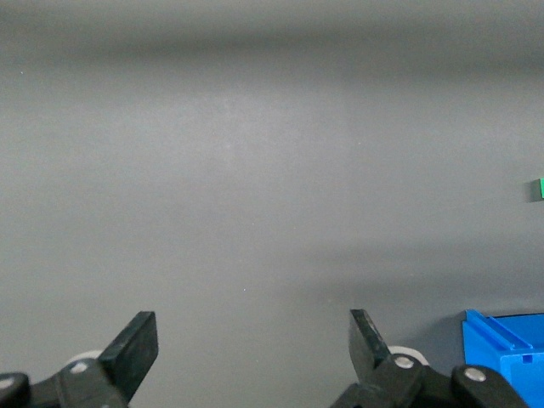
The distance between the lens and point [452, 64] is 0.557 m.
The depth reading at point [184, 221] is 0.606 m.
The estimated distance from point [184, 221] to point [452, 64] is 0.543 m.
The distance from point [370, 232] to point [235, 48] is 0.402 m.
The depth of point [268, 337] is 0.617 m.
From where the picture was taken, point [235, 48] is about 0.573 m away.
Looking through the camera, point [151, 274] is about 0.618 m away.
